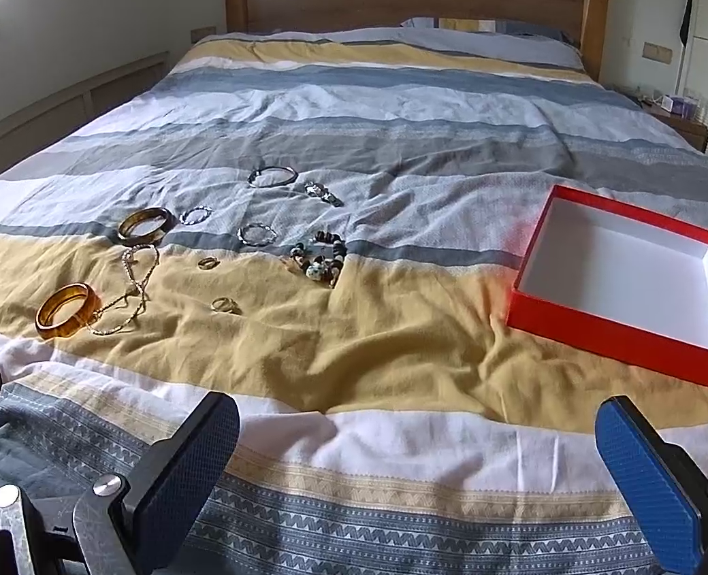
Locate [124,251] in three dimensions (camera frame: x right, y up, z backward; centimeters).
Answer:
(-26.7, 3.9, -43.4)

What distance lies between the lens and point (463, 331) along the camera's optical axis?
313mm

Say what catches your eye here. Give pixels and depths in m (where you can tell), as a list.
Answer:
- darker bangle (145,224)
- amber bangle (67,310)
- gold chain necklace (133,288)
- beaded bracelet (320,264)
- bedside table (681,125): 1.303 m
- empty red box (630,278): 0.349 m

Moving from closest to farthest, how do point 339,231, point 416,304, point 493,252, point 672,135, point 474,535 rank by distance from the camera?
1. point 474,535
2. point 416,304
3. point 493,252
4. point 339,231
5. point 672,135

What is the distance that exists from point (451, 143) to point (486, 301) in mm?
381

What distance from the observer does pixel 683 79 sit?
1426 millimetres

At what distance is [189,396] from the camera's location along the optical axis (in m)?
0.278

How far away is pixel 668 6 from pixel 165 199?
2.265 meters

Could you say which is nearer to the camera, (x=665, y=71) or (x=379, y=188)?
(x=379, y=188)

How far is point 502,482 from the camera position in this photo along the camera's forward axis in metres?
0.212

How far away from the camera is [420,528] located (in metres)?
0.197

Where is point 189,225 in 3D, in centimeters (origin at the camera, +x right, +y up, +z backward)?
(-19.7, 7.1, -46.9)

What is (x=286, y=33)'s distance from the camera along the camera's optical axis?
1537 mm

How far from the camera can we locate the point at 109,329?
0.327m

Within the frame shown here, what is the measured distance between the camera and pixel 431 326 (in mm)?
312

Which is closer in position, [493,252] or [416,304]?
[416,304]

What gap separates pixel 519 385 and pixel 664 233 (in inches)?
10.93

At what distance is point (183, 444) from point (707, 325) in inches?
16.38
